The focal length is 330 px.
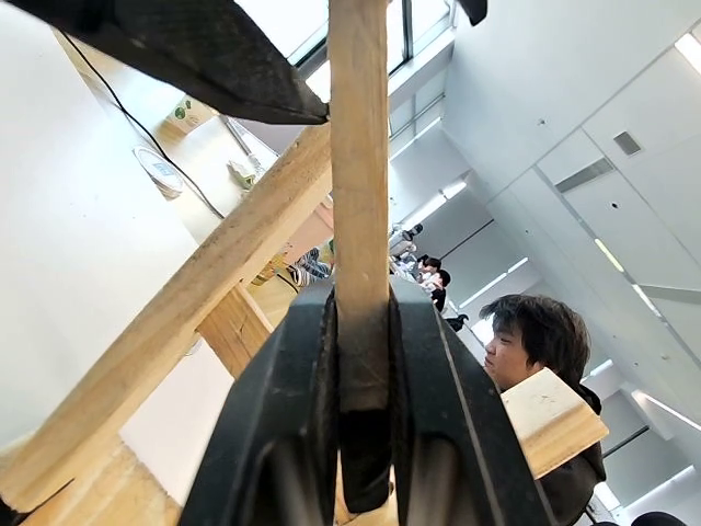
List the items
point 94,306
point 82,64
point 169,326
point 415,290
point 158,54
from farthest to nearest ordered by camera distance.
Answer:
point 82,64 → point 94,306 → point 169,326 → point 415,290 → point 158,54

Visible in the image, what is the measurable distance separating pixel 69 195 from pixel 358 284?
398mm

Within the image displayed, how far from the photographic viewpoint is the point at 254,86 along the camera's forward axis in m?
0.075

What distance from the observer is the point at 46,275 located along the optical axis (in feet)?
0.842

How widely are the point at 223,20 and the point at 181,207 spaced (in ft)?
1.808

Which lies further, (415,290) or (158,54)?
(415,290)

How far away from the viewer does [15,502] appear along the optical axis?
13.6cm

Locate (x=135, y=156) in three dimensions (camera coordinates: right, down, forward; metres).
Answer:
(-0.343, -0.184, 0.515)

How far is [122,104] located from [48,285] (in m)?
0.497

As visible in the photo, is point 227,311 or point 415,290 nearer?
point 415,290

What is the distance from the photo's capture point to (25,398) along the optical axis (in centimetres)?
19.2

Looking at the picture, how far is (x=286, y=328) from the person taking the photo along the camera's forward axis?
0.228 ft

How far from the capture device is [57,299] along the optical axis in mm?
251

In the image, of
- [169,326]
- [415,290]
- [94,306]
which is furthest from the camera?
[94,306]

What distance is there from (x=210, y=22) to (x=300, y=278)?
747 millimetres

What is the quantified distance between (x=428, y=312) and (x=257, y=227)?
8.5cm

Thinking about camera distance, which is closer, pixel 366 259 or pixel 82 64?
pixel 366 259

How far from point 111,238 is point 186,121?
20.71 inches

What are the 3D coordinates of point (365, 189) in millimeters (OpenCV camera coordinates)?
(2, -20, 78)

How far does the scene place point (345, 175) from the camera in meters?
0.077

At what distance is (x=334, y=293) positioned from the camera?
7.8cm

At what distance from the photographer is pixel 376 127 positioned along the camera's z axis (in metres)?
0.077

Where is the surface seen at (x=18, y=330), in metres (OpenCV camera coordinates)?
(-0.219, 0.036, 0.212)
